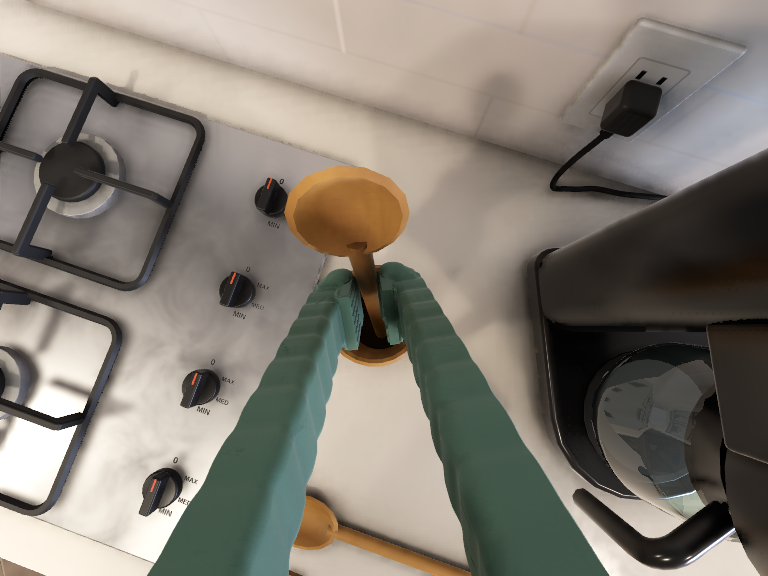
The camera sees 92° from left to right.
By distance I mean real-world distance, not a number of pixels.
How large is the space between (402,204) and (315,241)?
45 mm

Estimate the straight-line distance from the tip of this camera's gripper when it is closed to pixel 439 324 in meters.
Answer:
0.09

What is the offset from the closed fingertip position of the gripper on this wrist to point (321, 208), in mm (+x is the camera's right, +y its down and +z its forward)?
(-17, -40, -81)

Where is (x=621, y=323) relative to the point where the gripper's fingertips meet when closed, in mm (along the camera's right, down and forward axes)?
(175, 18, 25)

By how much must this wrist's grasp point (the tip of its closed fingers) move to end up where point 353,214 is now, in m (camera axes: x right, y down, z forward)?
(-0.004, -0.039, -0.072)

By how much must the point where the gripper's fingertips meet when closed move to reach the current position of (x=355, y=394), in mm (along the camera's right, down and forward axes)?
(-21, 106, 160)

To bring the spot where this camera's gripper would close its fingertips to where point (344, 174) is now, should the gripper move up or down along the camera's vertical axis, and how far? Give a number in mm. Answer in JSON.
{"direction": "up", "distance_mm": 44}

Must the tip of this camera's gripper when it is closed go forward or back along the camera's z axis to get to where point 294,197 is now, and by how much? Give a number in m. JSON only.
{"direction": "back", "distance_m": 0.103}

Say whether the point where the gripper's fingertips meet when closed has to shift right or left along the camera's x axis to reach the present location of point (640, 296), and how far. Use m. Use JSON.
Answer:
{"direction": "right", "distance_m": 0.166}

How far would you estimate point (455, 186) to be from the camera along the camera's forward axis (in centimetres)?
41.8

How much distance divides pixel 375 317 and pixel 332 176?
0.19m

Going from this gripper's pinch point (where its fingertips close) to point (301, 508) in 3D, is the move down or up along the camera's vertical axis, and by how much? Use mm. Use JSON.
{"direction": "down", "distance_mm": 54}

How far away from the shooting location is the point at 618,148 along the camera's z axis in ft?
1.19

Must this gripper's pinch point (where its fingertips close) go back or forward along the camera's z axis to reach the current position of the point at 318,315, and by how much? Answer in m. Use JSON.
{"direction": "back", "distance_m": 0.053}

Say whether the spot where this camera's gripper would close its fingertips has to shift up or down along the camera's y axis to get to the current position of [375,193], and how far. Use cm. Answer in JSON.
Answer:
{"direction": "up", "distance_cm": 4.4}

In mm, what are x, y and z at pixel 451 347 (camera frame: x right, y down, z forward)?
(24, 21, 131)

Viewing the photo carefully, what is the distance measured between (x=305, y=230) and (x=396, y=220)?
39 millimetres

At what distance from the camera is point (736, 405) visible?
0.583ft

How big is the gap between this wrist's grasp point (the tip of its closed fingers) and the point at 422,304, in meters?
0.07

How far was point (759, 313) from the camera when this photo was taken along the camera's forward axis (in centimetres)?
15.9
